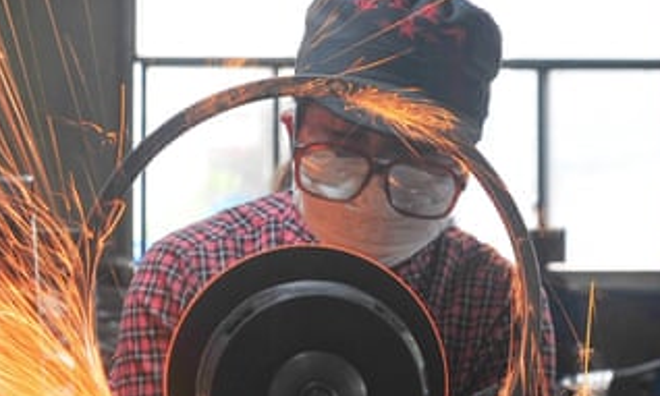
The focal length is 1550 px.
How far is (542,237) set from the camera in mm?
6160

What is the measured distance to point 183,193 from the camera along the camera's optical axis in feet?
29.9

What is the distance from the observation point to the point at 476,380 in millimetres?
2065

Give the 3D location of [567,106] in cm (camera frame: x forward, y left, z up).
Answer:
(945, -145, 56)

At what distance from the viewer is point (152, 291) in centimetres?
208

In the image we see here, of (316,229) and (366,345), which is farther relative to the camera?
(316,229)

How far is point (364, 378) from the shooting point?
3.65 ft

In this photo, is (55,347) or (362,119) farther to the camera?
(55,347)

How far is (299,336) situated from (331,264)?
0.08 meters

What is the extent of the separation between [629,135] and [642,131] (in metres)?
0.08

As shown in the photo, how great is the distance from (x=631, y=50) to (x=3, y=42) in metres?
3.97

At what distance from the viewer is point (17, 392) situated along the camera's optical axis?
201 cm

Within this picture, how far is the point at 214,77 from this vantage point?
9.22 m

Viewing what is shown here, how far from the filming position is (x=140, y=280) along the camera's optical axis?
2094 mm

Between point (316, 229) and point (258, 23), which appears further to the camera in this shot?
point (258, 23)

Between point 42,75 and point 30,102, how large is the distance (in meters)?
0.40

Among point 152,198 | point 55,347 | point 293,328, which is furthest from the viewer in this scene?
point 152,198

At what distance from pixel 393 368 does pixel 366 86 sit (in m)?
0.32

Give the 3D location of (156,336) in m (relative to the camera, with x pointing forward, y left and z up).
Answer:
(2.08, 0.23, -0.19)

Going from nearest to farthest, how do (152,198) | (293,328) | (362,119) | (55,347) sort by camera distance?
(293,328) < (362,119) < (55,347) < (152,198)

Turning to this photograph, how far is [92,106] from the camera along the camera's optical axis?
375 inches

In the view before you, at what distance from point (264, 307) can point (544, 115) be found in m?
8.45

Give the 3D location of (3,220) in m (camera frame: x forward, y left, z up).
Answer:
(2.75, 0.57, -0.04)
